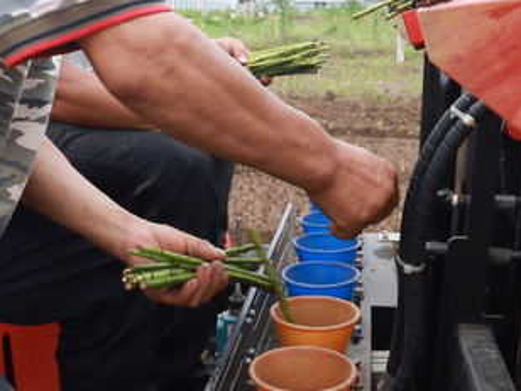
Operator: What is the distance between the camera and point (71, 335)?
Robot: 46.0 inches.
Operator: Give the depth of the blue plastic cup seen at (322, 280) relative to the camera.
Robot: 59.2 inches.
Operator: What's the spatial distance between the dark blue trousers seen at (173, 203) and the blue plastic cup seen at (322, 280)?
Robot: 11.5 inches.
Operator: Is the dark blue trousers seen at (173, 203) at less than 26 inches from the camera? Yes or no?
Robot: No.
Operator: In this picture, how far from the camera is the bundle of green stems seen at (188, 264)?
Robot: 43.7 inches.
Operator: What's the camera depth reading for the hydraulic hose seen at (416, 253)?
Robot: 40.9 inches.
